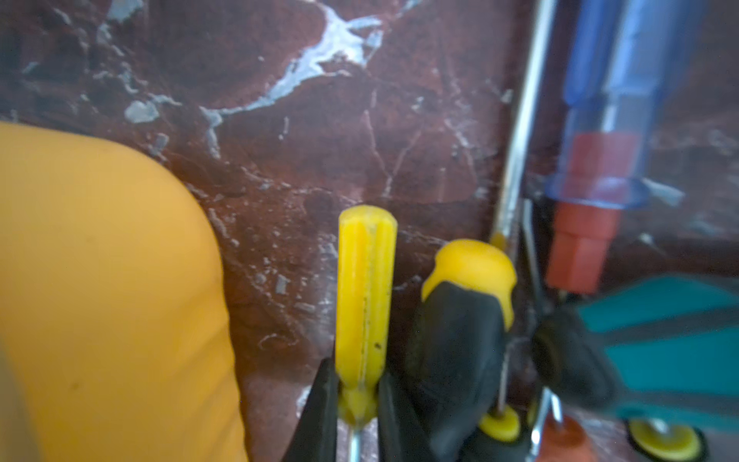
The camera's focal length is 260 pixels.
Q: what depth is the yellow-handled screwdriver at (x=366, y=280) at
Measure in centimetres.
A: 7.3 cm
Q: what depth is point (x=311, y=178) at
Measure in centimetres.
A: 8.7 cm
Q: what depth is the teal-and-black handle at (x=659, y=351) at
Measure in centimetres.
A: 5.2 cm
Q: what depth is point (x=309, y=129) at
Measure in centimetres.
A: 8.4 cm
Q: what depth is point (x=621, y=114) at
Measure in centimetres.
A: 6.0 cm
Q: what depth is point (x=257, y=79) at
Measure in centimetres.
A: 8.4 cm
